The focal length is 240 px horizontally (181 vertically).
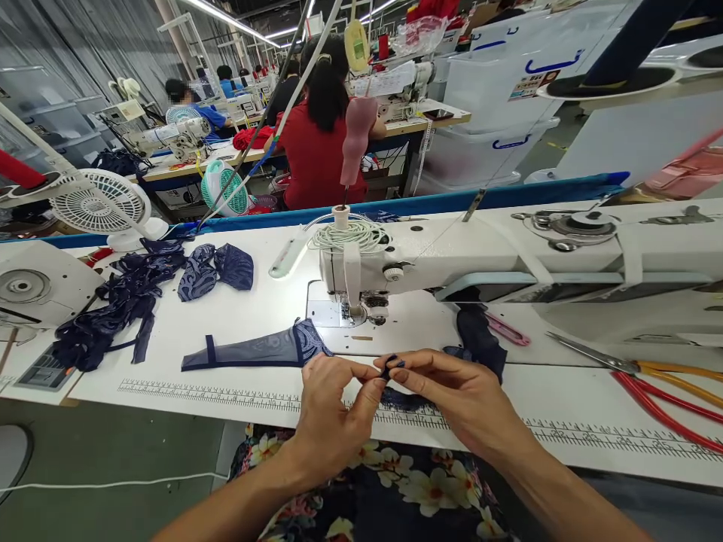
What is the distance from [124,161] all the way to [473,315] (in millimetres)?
2005

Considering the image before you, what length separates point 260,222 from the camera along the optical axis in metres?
0.703

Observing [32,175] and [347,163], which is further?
[32,175]

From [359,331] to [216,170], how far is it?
3.507 ft

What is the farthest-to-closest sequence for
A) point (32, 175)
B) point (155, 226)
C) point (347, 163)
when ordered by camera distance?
1. point (155, 226)
2. point (32, 175)
3. point (347, 163)

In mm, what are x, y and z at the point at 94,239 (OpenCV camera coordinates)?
(-971, -162, 616)

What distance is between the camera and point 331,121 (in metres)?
0.848

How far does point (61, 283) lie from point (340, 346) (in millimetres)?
579

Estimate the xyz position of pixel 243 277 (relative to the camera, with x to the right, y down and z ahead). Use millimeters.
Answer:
(-240, 20, 453)

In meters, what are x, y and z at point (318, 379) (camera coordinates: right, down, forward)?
(-0.042, 0.146, 0.242)

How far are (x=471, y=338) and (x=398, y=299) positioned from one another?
0.378 ft

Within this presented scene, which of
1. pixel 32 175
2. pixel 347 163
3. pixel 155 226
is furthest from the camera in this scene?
pixel 155 226

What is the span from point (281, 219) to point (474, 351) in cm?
61.4

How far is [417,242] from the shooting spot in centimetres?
25.1

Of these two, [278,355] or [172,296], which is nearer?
[278,355]

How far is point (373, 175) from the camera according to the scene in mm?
1980

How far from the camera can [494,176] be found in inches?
63.68

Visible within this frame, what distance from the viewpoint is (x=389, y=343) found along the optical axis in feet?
1.267

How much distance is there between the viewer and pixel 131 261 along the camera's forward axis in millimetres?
426

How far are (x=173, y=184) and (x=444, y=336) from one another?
5.735ft

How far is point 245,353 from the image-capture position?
0.343 m

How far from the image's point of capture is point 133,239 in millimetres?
524
